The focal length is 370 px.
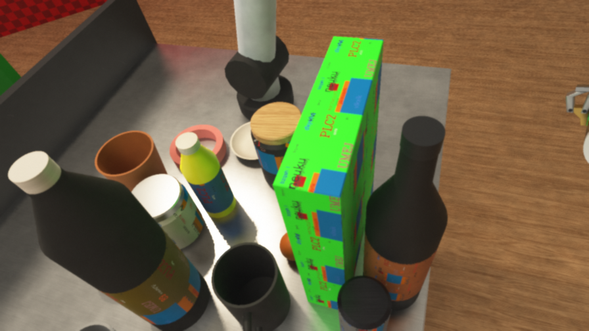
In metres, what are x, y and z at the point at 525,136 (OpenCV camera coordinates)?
(1.048, -0.130, 1.672)

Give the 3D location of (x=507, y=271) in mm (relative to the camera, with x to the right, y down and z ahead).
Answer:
(761, 380, 1319)

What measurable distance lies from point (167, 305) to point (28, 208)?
0.413 m

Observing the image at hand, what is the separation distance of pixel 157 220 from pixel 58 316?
210 mm

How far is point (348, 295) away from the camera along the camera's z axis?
14.39 inches

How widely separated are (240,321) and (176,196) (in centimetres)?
18.8

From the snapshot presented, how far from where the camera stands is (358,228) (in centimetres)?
45.6

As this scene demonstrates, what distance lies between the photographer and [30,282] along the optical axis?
22.48 inches

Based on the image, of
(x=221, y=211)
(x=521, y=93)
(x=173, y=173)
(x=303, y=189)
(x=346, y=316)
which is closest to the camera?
(x=303, y=189)

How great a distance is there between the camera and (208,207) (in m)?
0.575

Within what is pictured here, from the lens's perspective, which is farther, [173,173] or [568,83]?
[568,83]

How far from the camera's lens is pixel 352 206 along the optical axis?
0.349 m

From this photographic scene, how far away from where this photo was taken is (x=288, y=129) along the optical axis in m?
0.522

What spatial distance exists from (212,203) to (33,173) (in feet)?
0.997

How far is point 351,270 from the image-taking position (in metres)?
0.453

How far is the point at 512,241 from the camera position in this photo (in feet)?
4.539

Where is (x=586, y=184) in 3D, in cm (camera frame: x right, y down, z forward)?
(117.9, 7.8, 148.8)

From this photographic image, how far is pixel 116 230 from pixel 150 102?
0.546 m

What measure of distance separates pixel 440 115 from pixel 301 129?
1.481ft

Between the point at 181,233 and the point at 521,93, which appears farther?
the point at 521,93

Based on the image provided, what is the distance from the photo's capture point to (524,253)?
134.9cm

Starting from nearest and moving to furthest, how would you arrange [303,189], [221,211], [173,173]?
[303,189]
[221,211]
[173,173]
